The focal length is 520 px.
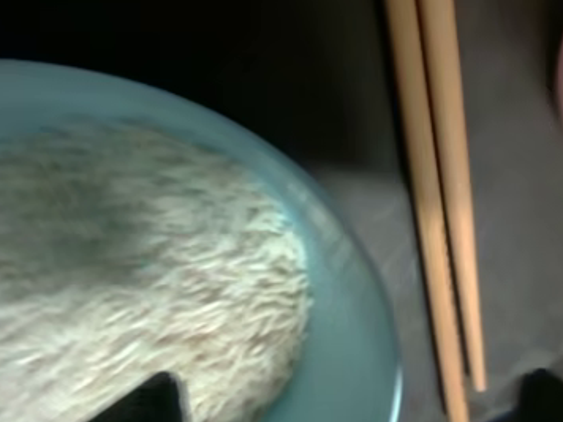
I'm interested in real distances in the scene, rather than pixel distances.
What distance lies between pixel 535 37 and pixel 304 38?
0.058 metres

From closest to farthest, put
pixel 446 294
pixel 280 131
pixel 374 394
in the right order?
1. pixel 374 394
2. pixel 280 131
3. pixel 446 294

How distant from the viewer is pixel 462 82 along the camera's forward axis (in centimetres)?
12.3

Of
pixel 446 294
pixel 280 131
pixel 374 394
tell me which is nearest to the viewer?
pixel 374 394

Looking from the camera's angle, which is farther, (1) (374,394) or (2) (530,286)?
(2) (530,286)

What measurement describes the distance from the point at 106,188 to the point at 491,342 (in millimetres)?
119

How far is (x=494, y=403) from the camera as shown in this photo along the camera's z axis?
0.534 feet

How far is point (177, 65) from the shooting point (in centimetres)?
11.5

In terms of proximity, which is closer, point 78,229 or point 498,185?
point 78,229

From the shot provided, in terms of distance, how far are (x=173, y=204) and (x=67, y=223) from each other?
2.2 centimetres

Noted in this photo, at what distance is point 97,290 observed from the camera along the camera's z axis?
0.388 ft

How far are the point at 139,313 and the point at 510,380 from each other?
4.66 inches

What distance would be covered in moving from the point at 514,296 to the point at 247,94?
0.324ft

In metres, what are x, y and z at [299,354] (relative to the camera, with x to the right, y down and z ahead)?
(0.005, 0.035, 0.126)

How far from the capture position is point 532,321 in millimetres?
153

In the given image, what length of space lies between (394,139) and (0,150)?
3.32 inches

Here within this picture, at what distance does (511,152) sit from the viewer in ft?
0.430

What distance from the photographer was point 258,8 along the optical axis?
112 mm

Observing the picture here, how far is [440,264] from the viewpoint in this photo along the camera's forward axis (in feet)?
0.459

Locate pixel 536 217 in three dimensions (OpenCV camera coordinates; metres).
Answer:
(0.073, 0.002, 0.139)

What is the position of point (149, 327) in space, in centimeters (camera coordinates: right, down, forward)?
(-3.0, 2.7, 12.3)

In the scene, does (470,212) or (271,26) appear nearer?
(271,26)

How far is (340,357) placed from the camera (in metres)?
0.113
